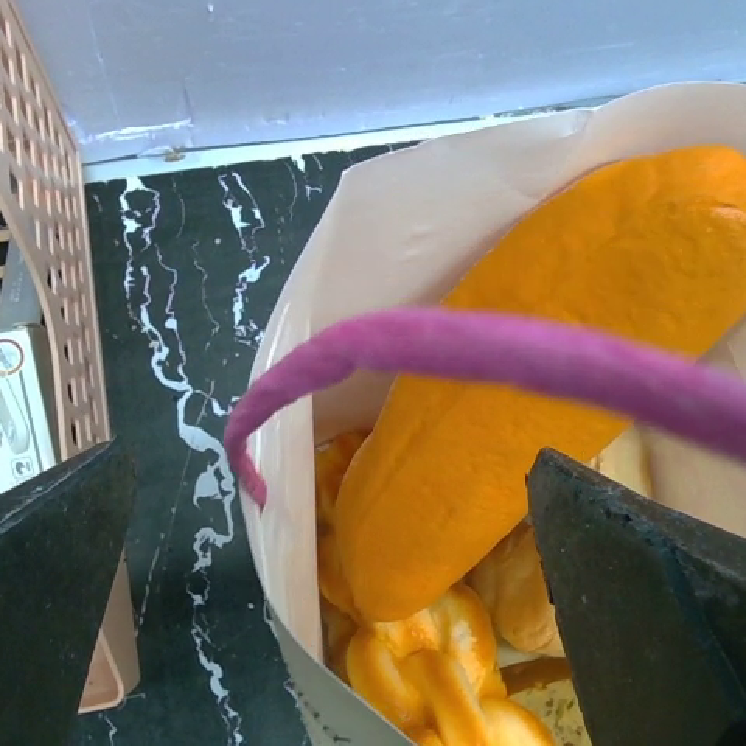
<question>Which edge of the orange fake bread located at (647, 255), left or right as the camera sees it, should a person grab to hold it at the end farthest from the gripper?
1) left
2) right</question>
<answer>2</answer>
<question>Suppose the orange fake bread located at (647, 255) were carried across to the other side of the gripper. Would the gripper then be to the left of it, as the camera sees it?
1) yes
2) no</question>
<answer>2</answer>
